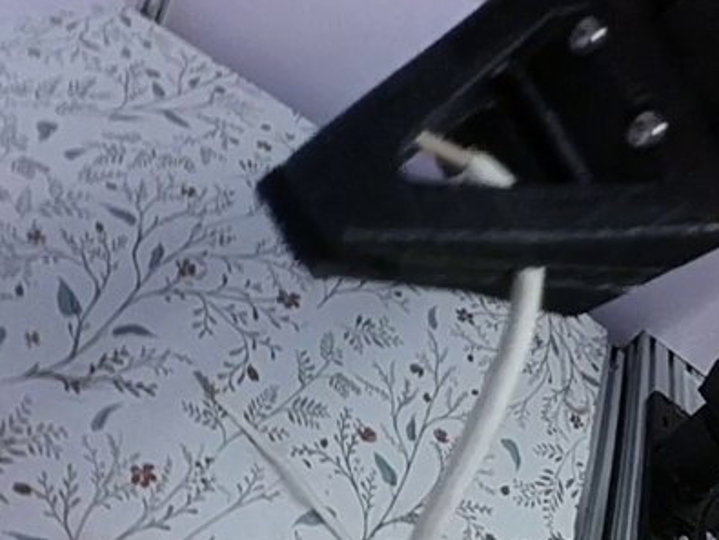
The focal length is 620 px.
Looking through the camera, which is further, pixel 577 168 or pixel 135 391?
pixel 135 391

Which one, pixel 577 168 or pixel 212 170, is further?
pixel 212 170

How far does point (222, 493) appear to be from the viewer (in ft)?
0.989

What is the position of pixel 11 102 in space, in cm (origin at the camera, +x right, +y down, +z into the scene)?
(-29.7, -14.4, 46.3)

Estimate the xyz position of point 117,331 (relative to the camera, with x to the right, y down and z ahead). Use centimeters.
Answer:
(-14.4, 3.5, 34.8)

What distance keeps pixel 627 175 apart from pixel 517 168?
0.024 metres

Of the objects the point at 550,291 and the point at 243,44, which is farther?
the point at 243,44

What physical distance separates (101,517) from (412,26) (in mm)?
555

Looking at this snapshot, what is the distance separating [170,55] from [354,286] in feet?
1.215

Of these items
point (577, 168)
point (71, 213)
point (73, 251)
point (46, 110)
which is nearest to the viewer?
point (577, 168)

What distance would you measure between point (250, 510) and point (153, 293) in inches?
6.14

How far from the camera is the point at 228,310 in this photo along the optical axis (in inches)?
15.91

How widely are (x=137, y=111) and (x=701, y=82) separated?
0.514 metres

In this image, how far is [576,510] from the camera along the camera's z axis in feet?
1.305

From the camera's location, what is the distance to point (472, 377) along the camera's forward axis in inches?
18.27

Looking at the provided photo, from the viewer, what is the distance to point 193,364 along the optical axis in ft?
1.172

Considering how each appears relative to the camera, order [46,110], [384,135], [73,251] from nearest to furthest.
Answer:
[384,135], [73,251], [46,110]

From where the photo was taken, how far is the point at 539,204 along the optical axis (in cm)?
9.1

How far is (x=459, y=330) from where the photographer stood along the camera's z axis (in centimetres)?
50.3

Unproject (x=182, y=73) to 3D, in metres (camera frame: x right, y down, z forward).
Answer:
(-0.192, -0.212, 0.632)

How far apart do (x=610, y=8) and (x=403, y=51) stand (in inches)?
22.48

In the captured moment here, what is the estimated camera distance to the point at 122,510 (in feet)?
0.884

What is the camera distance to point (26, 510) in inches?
9.66
